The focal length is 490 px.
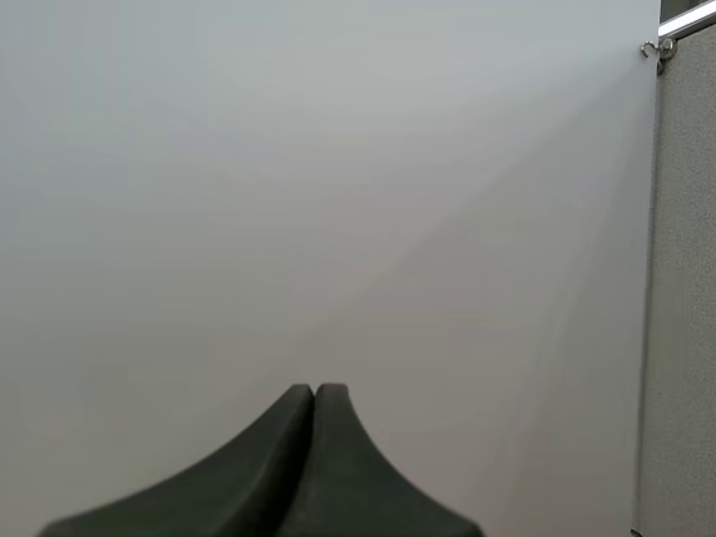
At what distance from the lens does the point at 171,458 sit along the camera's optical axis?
552mm

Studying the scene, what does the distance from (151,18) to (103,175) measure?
158 mm

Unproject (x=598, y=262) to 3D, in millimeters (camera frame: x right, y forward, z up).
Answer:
(270, 536, 6)

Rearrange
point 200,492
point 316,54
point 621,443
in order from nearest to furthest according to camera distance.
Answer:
point 200,492 → point 316,54 → point 621,443

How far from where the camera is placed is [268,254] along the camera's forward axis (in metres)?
0.513

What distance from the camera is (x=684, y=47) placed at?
0.481m

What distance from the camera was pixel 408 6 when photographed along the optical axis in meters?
0.484

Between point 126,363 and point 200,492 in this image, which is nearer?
point 200,492

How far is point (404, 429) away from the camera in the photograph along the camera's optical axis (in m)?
0.558

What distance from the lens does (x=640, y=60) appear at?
1.659 ft

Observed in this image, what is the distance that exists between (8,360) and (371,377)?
0.390m

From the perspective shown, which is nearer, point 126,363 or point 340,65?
point 340,65

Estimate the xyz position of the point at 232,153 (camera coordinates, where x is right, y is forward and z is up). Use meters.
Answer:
(-0.126, 0.494, 0.116)

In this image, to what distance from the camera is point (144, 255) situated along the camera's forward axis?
507 millimetres

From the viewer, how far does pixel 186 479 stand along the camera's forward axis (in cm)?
6.7

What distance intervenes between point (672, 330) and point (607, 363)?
0.257 ft

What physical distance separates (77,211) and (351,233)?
0.914ft

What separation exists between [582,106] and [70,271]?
56.3cm

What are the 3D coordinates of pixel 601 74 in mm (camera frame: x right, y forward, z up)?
(258, 505, 205)

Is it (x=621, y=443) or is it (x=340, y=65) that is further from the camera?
(x=621, y=443)

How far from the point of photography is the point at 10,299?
0.510 meters

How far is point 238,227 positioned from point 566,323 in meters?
0.377

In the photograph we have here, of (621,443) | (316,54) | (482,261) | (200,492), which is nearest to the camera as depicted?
(200,492)
